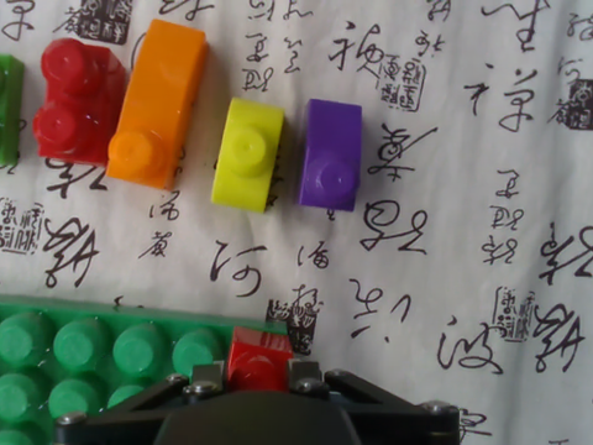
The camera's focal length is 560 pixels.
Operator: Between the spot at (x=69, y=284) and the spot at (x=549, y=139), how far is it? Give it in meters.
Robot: The segment joining the spot at (x=549, y=139) and the spot at (x=69, y=284) has a length of 0.30 metres.
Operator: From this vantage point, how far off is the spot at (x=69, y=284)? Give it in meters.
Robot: Relative to the camera, the spot at (x=69, y=284) sits at a depth of 0.33 metres.
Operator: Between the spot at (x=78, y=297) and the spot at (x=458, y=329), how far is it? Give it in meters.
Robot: Straight-line distance, the spot at (x=458, y=329) to the spot at (x=78, y=297): 0.23 metres.
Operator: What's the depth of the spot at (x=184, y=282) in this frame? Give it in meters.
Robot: Relative to the camera, the spot at (x=184, y=282) sits at a depth of 0.33 metres.
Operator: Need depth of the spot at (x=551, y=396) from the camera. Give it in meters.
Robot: The spot at (x=551, y=396) lies at roughly 0.35 metres from the camera.
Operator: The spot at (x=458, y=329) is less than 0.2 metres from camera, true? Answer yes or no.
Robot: no
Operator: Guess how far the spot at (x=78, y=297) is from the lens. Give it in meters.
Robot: The image puts the spot at (x=78, y=297) at a depth of 0.33 metres.
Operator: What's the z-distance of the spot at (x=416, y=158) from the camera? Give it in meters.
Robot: The camera is separated from the spot at (x=416, y=158) by 0.35 metres.
